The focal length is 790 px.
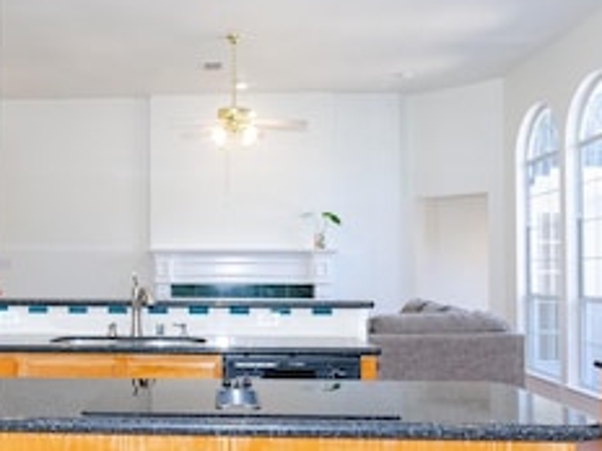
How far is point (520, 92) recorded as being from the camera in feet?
27.7

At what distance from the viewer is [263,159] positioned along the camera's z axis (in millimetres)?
9089

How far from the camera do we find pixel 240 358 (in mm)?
3627

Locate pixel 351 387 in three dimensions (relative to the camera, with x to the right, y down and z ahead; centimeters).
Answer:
(13, 48, 235)

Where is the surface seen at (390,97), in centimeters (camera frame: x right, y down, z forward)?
(96, -146, 950)

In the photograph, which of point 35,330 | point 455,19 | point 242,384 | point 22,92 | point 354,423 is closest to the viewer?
point 354,423

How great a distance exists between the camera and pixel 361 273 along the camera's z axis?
927 cm

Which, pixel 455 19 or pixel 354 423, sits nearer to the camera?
pixel 354 423

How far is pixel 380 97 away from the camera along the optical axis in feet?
31.1

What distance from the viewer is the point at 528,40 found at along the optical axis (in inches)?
298

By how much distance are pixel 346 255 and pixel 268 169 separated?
1321 mm

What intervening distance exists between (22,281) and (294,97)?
152 inches

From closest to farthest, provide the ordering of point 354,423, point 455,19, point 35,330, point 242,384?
1. point 354,423
2. point 242,384
3. point 35,330
4. point 455,19

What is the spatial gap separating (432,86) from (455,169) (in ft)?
3.13

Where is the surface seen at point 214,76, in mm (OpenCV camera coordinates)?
(-955, -1567, 8353)

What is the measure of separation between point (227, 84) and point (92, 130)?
1.74 meters

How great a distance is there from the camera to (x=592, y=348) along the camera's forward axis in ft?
23.7

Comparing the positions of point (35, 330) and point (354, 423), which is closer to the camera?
point (354, 423)

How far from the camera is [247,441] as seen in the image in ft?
5.86

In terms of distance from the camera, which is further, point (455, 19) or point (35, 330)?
point (455, 19)

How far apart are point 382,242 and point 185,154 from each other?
247 centimetres

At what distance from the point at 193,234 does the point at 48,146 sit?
2.06 m

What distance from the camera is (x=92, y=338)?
4047mm
